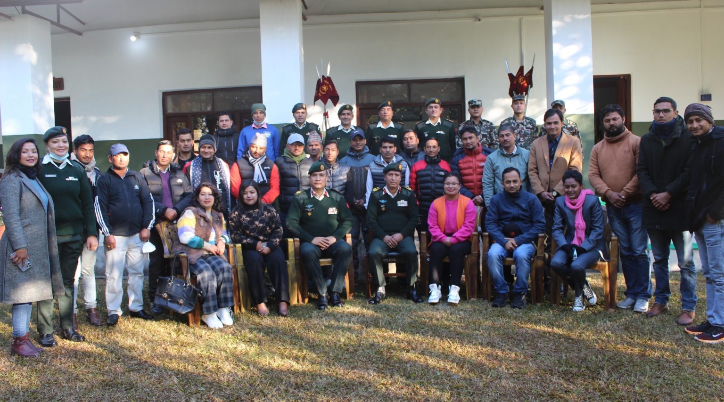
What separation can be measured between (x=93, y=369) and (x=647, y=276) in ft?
14.2

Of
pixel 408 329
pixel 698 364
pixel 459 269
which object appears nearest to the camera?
pixel 698 364

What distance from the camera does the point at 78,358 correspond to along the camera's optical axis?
12.4 ft

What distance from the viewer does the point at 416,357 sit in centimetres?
362

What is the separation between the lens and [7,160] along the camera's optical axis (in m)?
3.82

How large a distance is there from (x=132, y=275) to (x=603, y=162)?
168 inches

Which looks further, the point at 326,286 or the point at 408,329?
the point at 326,286

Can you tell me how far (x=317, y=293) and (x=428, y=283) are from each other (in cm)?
112

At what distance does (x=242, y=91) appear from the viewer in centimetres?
998

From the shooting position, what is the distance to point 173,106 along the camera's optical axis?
1019cm

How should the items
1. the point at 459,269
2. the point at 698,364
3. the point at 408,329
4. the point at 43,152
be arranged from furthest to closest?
1. the point at 43,152
2. the point at 459,269
3. the point at 408,329
4. the point at 698,364

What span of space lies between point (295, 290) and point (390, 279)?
4.54 ft

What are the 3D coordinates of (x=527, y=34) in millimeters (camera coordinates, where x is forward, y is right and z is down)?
(9320, 2813, -2829)

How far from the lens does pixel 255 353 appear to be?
3785mm

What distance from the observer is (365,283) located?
5.78 metres

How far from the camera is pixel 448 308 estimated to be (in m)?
4.86

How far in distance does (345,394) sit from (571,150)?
3.46m

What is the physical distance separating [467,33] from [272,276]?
6263mm

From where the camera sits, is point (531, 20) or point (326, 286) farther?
point (531, 20)

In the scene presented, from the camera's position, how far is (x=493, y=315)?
15.1ft

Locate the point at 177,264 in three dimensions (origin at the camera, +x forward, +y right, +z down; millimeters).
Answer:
(4844, -1624, 564)

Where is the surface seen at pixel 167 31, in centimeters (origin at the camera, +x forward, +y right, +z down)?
(991, -351, -307)
